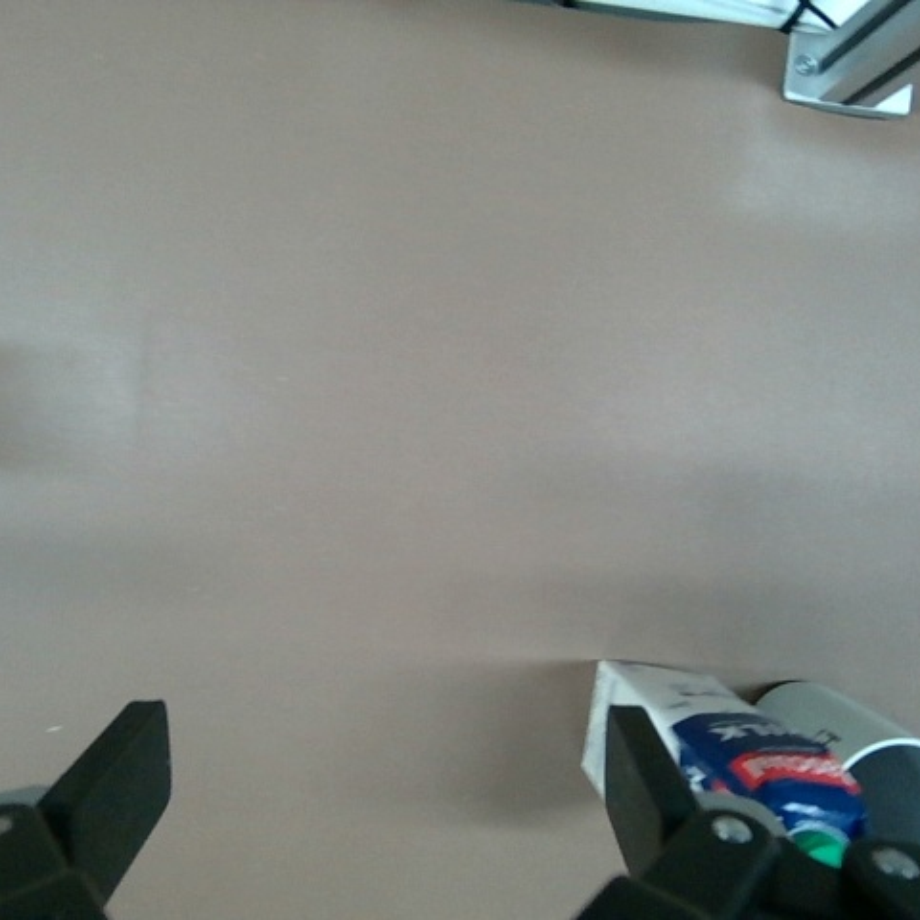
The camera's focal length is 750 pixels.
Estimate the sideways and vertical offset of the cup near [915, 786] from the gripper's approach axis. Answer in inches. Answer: 11.0 inches to the right; 5.4 inches down.
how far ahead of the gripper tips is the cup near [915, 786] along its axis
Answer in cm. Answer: 23.8 centimeters.
